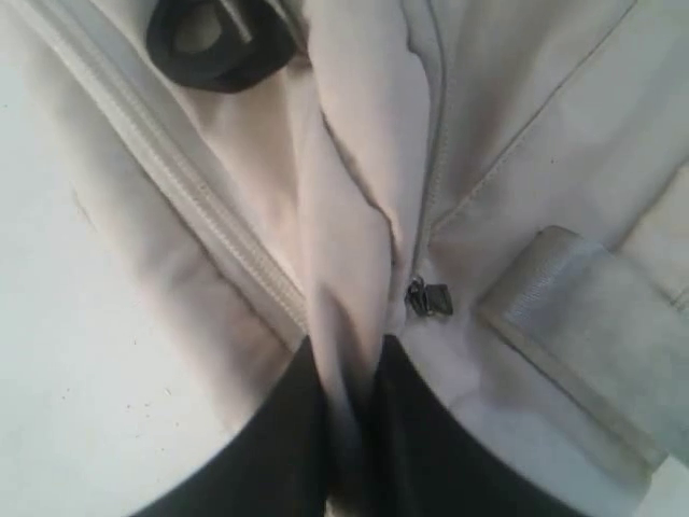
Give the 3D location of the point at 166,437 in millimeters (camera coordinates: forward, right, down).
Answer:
(250, -83, 95)

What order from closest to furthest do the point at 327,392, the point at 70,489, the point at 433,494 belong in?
1. the point at 433,494
2. the point at 327,392
3. the point at 70,489

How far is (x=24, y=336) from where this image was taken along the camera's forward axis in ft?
0.831

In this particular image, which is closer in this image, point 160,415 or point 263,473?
point 263,473

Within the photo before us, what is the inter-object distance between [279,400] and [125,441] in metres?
0.196

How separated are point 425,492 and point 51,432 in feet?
0.794

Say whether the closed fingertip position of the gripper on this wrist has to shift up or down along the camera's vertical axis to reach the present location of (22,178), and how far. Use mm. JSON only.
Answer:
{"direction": "up", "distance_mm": 60}

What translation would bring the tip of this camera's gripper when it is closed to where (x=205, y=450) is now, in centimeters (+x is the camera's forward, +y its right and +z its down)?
(13.0, -6.6, 6.9)

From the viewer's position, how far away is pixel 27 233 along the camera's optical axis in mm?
261

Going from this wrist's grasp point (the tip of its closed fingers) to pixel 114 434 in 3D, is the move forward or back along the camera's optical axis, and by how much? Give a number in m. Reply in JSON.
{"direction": "forward", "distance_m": 0.129}

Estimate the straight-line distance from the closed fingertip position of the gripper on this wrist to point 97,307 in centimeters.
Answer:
18.3

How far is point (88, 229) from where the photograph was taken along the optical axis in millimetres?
263

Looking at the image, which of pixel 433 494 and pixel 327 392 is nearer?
pixel 433 494

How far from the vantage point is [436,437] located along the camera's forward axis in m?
0.077

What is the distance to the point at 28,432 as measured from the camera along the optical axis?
24.7 cm

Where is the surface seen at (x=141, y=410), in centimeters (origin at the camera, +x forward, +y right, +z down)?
(25.1, -9.5, 8.3)

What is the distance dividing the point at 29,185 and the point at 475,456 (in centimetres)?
26.3

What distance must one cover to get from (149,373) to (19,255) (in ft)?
0.278

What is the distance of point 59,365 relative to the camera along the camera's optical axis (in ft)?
0.827

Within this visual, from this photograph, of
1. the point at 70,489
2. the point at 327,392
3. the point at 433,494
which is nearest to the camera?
the point at 433,494

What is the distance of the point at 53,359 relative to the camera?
0.828ft

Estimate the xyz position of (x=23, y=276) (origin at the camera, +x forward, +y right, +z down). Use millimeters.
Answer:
(257, -154, 20)

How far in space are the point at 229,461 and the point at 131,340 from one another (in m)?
0.204

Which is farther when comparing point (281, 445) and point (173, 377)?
point (173, 377)

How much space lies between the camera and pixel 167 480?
0.247 meters

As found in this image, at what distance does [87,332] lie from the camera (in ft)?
0.838

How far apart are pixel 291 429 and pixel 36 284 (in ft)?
0.742
